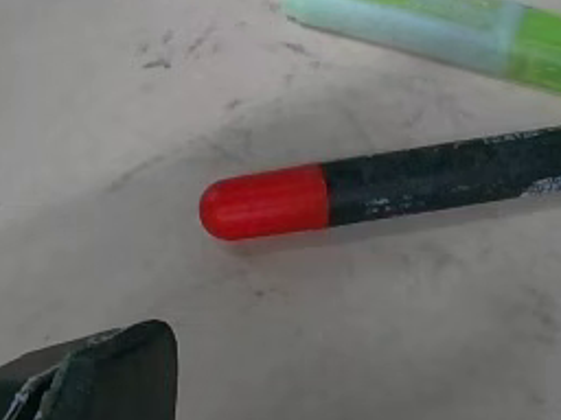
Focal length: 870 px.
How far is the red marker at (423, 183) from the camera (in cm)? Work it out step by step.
True span ≈ 1.6 cm
Opposite edges: (418, 150), (427, 210)
Span in pixels = √((427 - 418)² + (210 - 150)²) = 61 px
Distance from the camera = focal length × true span / span in pixels = 870 × 1.6 / 61 = 22.8 cm
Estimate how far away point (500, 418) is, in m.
0.194
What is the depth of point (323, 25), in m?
0.265
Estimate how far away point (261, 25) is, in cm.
26.8
